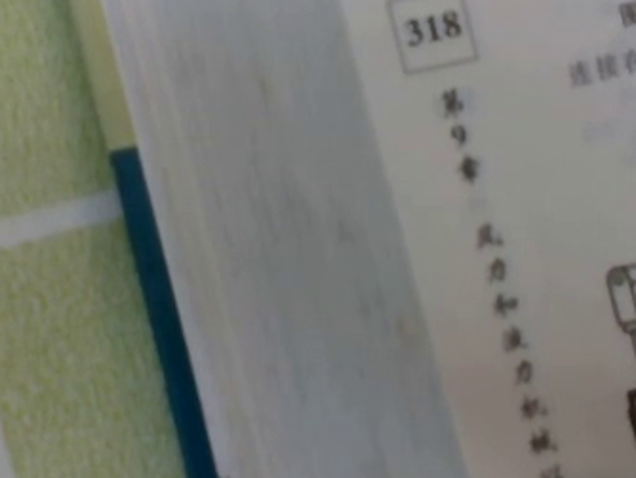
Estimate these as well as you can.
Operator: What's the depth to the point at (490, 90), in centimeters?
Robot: Its depth is about 14.5 centimeters.
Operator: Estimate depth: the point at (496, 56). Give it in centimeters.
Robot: Looks like 14.6 centimeters.
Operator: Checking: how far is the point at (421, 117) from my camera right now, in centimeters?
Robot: 14.4 centimeters from the camera.
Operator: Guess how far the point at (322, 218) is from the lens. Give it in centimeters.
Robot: Somewhere near 14.5 centimeters.
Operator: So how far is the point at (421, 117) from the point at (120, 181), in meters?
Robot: It's about 0.041 meters.
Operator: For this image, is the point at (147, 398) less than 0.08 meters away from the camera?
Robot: no
